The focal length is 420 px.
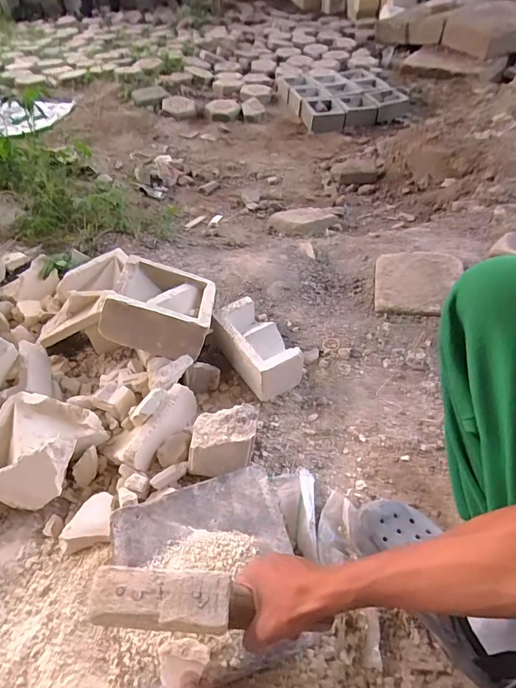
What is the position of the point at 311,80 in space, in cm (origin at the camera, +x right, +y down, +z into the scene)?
(31.7, -155.6, 245.8)

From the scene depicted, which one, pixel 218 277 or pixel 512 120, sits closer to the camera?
pixel 218 277

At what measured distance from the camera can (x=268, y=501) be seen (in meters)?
0.621

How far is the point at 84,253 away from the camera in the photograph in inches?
44.59

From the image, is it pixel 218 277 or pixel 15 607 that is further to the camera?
pixel 218 277

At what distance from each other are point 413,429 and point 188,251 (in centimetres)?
77.3

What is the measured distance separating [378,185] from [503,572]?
5.791 ft

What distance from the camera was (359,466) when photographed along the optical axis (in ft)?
2.395

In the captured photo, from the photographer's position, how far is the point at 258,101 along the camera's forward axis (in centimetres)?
232.0

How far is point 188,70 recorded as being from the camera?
94.19 inches

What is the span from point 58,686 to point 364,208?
1658mm

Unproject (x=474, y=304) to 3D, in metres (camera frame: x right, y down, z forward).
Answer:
(0.203, -0.037, 0.390)

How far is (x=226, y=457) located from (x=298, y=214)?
1.073 metres

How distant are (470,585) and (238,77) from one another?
2.782m

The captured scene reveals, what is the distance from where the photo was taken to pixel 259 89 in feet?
7.939

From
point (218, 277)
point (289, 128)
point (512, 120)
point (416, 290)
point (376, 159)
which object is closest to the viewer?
point (416, 290)

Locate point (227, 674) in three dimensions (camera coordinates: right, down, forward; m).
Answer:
(-0.036, 0.388, 0.489)

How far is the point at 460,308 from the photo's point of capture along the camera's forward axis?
0.398 meters

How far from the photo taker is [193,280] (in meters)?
0.924

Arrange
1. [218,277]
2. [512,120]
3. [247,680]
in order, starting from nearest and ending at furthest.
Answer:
[247,680] → [218,277] → [512,120]

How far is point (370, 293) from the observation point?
1.003 m

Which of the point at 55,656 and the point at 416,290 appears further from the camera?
the point at 416,290

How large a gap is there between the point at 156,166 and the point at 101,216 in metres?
0.684
